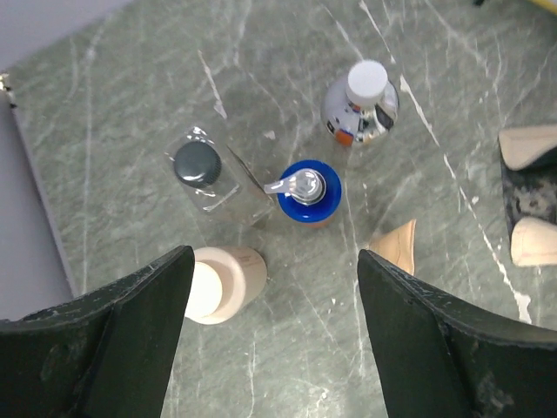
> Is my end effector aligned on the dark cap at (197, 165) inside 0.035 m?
No
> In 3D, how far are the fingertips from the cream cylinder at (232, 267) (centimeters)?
16.6
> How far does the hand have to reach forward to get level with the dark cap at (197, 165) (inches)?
4.4
